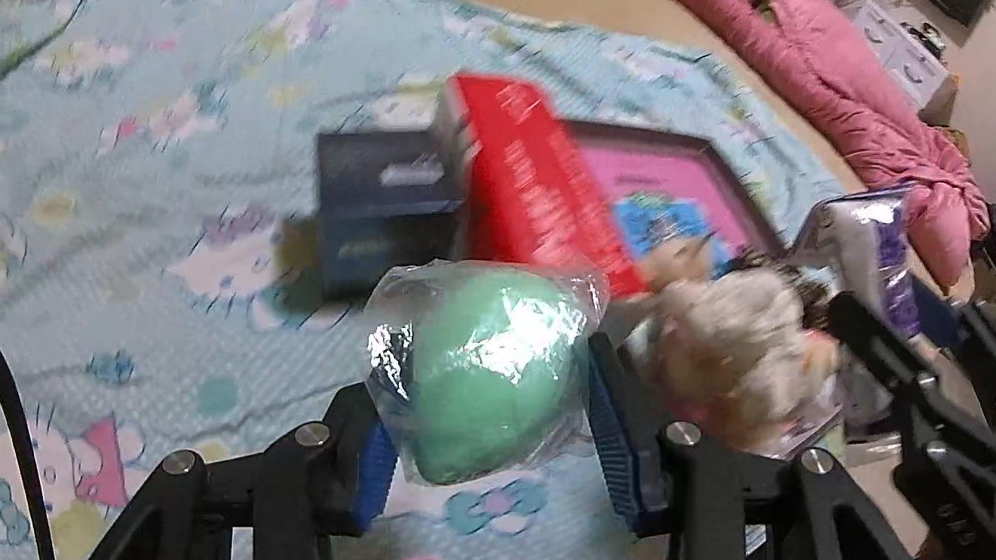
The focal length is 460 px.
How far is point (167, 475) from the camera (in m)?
0.058
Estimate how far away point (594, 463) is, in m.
0.230
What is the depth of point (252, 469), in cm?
6.9
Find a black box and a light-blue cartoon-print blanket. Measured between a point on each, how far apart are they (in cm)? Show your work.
Black box: at (389, 207), depth ≈ 22.6 cm
Light-blue cartoon-print blanket: at (108, 163), depth ≈ 24.3 cm
Gap in the image plane ≈ 23.0 cm
Depth gap = 24.3 - 22.6 = 1.7 cm
Total distance = √(gap in the image plane² + depth gap²) = √(23.0² + 1.7²) = 23.1 cm
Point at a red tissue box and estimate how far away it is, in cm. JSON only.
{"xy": [535, 204], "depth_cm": 22.3}
